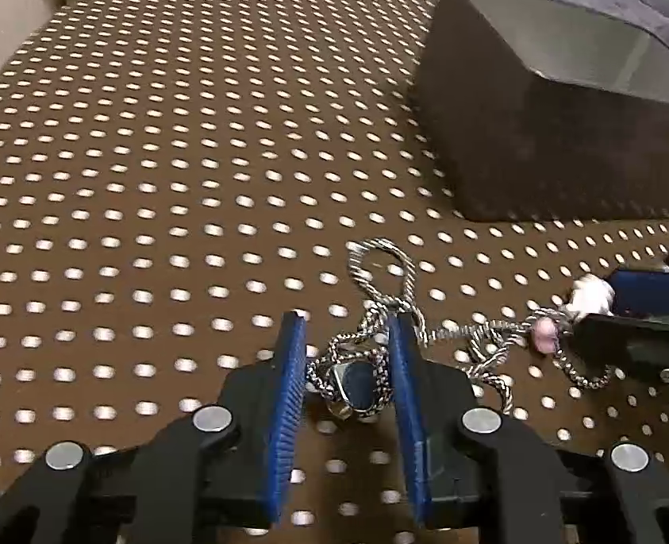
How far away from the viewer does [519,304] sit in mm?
166

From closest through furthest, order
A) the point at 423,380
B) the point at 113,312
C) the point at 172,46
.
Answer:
1. the point at 423,380
2. the point at 113,312
3. the point at 172,46

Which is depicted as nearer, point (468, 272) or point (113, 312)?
point (113, 312)

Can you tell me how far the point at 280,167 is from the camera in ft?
0.61

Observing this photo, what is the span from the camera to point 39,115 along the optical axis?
0.18 meters

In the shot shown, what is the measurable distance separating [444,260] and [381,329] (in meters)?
0.04

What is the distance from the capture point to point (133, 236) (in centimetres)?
15.4

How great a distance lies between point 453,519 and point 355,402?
0.06 meters

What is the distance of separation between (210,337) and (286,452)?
0.06 m

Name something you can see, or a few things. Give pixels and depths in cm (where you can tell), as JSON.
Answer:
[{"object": "dark blue pendant", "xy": [357, 387], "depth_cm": 13.2}, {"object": "silver rope chain", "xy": [385, 272]}, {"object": "polka-dot table", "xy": [155, 209], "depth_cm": 16.2}]

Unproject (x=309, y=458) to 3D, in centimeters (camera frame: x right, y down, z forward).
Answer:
(-0.7, 4.9, 12.2)

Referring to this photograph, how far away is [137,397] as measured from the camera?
12.2cm

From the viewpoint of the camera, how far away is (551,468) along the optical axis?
0.07 meters

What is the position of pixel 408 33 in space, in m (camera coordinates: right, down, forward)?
(0.047, -0.151, 0.284)

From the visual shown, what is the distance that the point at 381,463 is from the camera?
0.12 metres

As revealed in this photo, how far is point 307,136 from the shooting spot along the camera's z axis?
0.20m

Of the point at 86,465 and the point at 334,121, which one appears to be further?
the point at 334,121

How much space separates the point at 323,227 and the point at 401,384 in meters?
0.09
